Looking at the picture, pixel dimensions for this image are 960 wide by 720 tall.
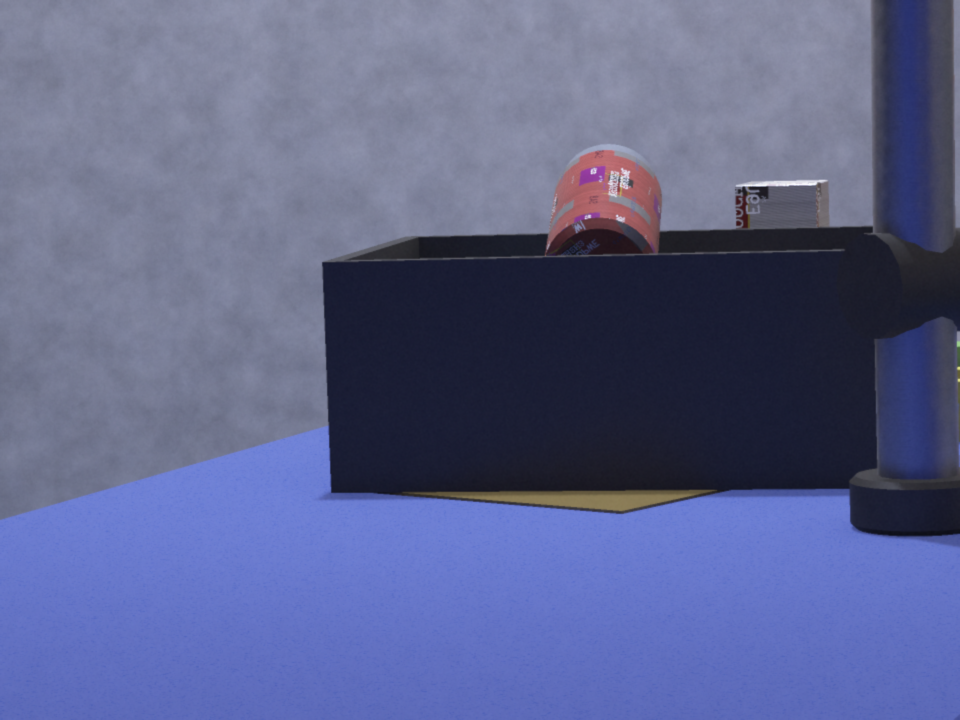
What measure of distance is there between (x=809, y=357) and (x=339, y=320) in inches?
13.51

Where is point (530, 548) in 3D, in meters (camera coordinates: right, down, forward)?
(0.033, 0.122, 2.044)

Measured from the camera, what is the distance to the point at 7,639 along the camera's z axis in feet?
5.843

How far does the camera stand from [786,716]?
4.945 ft

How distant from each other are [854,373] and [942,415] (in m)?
0.197

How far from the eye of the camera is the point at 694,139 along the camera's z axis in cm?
498.0

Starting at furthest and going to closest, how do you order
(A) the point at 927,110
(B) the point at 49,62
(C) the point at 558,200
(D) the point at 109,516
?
1. (B) the point at 49,62
2. (C) the point at 558,200
3. (D) the point at 109,516
4. (A) the point at 927,110

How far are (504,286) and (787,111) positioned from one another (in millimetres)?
2756

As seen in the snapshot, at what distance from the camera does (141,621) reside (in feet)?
5.984

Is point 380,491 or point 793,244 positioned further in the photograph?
point 793,244

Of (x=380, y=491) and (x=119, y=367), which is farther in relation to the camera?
(x=119, y=367)

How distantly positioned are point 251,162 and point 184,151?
107 millimetres

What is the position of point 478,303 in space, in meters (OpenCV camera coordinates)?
(-0.001, -0.041, 2.286)

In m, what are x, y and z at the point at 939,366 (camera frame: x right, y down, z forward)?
(0.297, 0.004, 2.046)

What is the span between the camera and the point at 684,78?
4.971m

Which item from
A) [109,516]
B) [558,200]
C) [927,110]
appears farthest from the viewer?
[558,200]

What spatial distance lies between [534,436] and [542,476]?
0.030m

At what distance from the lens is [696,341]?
2.260 m

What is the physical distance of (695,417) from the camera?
226.6 centimetres

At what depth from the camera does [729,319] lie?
7.396 feet

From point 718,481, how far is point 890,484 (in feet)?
0.805

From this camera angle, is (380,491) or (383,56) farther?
(383,56)

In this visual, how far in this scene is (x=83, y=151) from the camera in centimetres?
498.0
